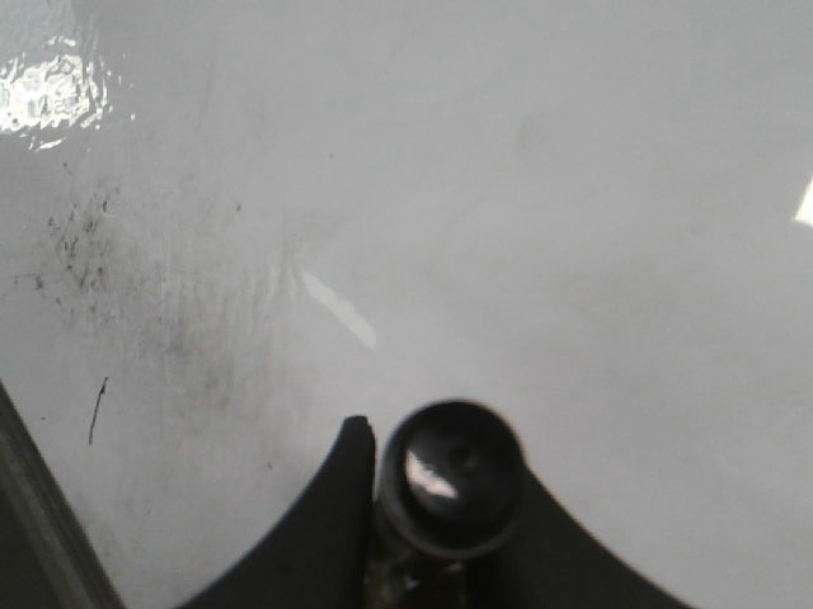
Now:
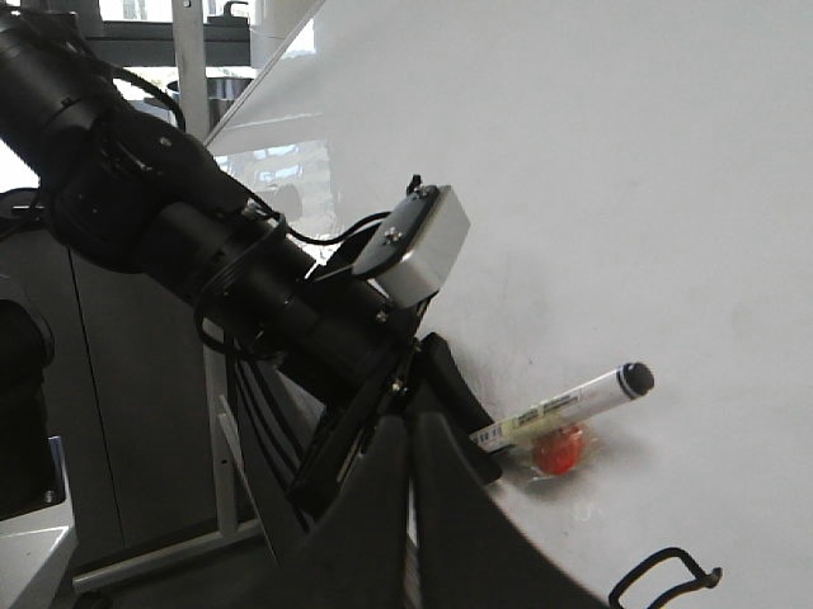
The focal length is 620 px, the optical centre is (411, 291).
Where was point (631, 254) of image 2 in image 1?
[385, 44]
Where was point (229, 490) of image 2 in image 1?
out of view
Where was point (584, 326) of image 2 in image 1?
[316, 154]
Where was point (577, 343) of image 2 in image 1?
[304, 179]
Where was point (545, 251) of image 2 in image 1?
[266, 36]
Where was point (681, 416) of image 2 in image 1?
[436, 288]
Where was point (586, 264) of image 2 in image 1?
[322, 58]
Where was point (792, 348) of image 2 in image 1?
[587, 189]
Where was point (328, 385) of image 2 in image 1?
out of view
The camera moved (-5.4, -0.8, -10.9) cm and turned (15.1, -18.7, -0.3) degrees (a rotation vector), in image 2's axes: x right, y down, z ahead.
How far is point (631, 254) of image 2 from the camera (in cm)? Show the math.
Same point in image 1: (385, 44)
Lens distortion: small
With the camera's turn undone = (385, 44) rotated by (-15.1, 18.7, 0.3) degrees = (589, 215)
Disparity in x = 589 − 631 = -42 px
Pixels from centre = 589 − 411 = 178 px
Depth = (focal length × move right − pixels from centre × move ahead) ÷ disparity = (620 × (-5.4) − 178 × (-10.9)) ÷ (-42) = (-3348 − (-1940.2)) ÷ (-42) = -1407.8 ÷ (-42) = 33.5 cm
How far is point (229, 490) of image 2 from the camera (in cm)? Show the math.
Same point in image 1: out of view, so can't triangulate
Depth by eye ≈ 118.8 cm
